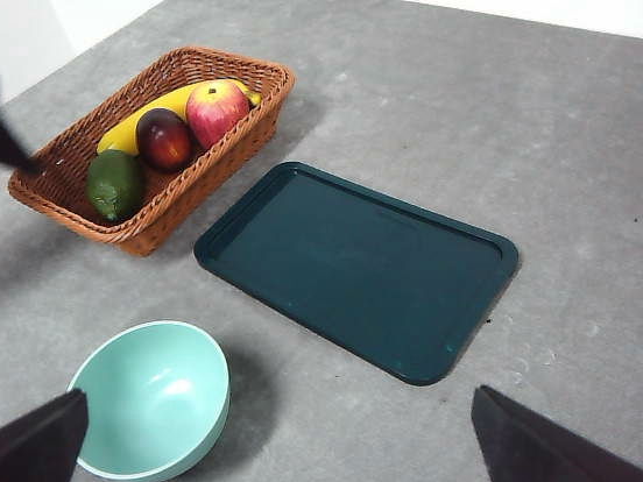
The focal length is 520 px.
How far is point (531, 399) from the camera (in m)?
0.373
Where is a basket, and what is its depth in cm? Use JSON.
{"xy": [248, 129], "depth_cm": 53.2}
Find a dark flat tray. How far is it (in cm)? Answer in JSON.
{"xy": [358, 262], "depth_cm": 47.4}
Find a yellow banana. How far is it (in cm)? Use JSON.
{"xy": [132, 120], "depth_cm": 59.2}
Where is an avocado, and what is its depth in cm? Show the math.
Position in the image: (115, 182)
Opposite edges: (87, 183), (143, 189)
Apparent size = √((143 - 87)² + (189 - 183)²) = 56 px
Actual size ≈ 5.4 cm
Depth = focal length · actual size / apparent size = 520 · 5.4 / 56 = 50.1 cm
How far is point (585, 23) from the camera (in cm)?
64.4
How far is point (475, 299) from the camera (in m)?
0.424
